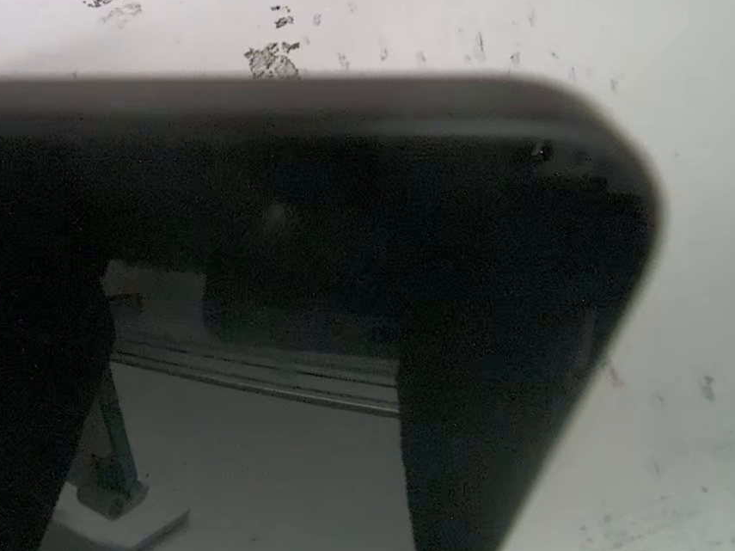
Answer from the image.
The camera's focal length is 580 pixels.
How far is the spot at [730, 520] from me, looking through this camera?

About 0.220 metres.

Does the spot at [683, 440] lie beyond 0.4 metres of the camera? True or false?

False.

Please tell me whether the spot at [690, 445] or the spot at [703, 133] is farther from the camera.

It would be the spot at [703, 133].

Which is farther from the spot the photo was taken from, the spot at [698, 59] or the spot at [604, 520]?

The spot at [698, 59], I'd say.

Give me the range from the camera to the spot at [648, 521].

0.216 metres or so.

